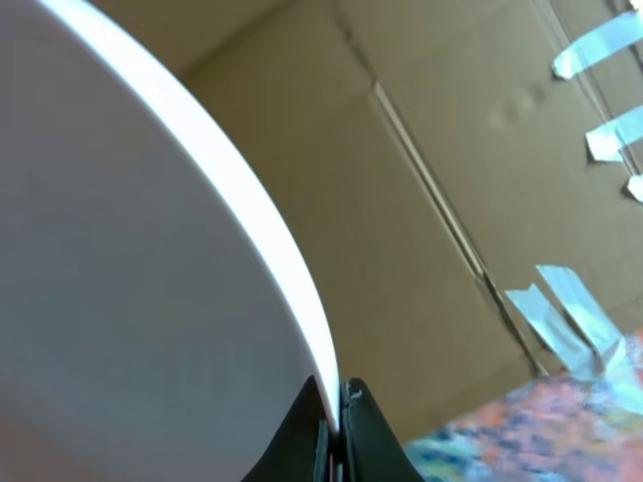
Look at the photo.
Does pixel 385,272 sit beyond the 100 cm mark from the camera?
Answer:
Nope.
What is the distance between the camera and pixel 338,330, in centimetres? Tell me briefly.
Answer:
The range from the camera to pixel 338,330 is 78.0 cm.
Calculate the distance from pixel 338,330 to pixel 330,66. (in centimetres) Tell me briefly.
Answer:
Between pixel 338,330 and pixel 330,66, the distance is 45.6 cm.
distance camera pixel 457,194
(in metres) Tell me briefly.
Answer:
Relative to the camera, pixel 457,194 sits at a depth of 0.728 m.
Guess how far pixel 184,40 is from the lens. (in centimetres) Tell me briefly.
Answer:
Seen from the camera, pixel 184,40 lies at a depth of 71.5 cm.
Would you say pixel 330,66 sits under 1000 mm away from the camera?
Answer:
Yep.
